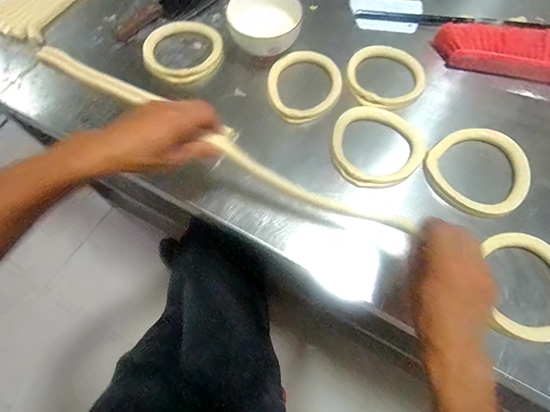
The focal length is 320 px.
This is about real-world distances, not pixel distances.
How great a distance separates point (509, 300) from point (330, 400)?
956mm

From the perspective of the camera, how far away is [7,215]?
33.6 centimetres

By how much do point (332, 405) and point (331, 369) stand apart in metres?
0.121

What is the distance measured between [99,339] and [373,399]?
3.633 feet

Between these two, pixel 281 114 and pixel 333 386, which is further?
pixel 333 386

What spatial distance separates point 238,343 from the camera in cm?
62.1

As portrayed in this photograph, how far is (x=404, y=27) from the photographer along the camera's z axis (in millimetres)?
704

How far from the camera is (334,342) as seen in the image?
1272 millimetres

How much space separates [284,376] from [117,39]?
1291mm

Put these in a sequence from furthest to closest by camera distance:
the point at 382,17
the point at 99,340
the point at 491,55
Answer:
the point at 99,340, the point at 382,17, the point at 491,55

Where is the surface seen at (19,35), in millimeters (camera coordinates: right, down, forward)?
(-537, -358, 674)

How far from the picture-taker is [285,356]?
133.9 centimetres

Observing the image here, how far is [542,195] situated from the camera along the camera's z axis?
53.1 cm

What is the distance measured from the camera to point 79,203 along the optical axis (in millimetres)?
1324

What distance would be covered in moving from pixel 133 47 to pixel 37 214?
486 millimetres

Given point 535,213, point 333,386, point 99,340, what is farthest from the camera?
point 99,340

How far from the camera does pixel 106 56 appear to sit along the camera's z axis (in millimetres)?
679

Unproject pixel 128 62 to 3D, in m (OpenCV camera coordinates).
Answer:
(-0.322, -0.317, 0.707)

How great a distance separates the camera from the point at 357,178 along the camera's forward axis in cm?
52.0

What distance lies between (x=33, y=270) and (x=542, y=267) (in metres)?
1.612

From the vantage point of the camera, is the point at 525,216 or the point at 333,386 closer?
the point at 525,216

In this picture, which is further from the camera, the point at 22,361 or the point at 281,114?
the point at 22,361

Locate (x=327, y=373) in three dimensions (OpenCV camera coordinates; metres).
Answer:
(0.203, 0.652, 1.247)
